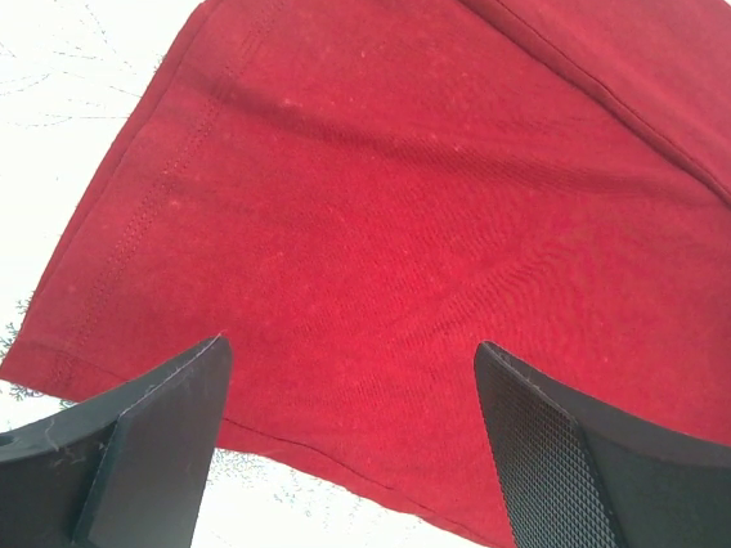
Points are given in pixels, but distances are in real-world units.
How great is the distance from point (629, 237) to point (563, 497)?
272 millimetres

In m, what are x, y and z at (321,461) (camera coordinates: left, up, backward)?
(0.023, -0.097, -0.258)

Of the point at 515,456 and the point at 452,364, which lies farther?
the point at 452,364

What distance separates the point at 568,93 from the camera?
300mm

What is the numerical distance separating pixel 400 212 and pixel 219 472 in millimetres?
162

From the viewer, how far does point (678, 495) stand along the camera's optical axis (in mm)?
56

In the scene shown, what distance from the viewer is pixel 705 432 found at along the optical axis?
34.0 cm

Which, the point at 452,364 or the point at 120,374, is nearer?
the point at 120,374

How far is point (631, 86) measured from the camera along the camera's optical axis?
317 mm

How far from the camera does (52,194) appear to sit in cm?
22.1

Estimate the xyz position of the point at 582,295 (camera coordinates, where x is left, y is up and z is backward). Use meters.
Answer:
(-0.131, -0.013, -0.307)

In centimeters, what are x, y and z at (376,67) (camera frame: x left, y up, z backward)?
(-0.6, 10.7, -26.4)

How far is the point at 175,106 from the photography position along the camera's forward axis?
23.6cm

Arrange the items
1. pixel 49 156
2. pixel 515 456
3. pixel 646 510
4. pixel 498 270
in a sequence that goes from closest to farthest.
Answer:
pixel 646 510, pixel 515 456, pixel 49 156, pixel 498 270

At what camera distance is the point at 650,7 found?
1.053 feet

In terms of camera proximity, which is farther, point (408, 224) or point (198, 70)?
point (408, 224)

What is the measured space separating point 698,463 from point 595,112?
0.290m

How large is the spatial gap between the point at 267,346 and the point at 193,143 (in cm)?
10.4

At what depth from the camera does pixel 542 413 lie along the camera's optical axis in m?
0.097

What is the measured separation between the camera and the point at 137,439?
0.087 metres

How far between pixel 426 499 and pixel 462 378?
0.070 m

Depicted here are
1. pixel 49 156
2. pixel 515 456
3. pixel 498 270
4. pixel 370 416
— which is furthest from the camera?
pixel 498 270

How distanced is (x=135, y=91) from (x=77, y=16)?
39 mm
